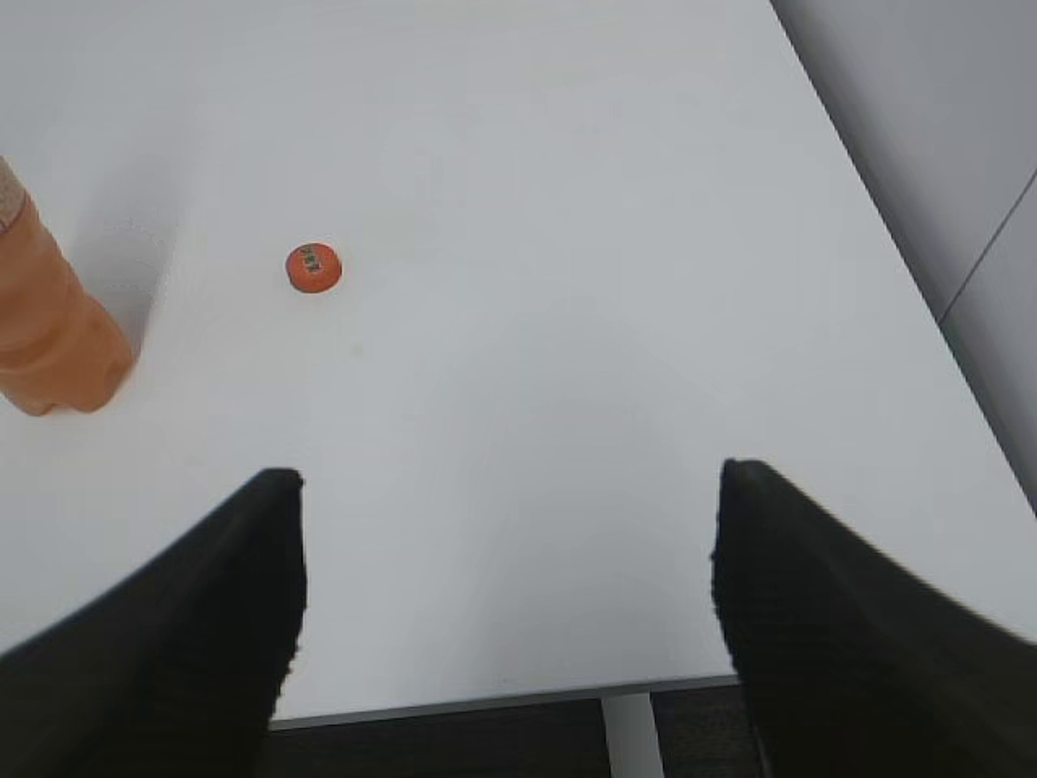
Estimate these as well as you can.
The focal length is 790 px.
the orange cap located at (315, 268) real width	30 millimeters
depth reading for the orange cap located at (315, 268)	455 millimeters
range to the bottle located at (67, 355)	392 millimeters
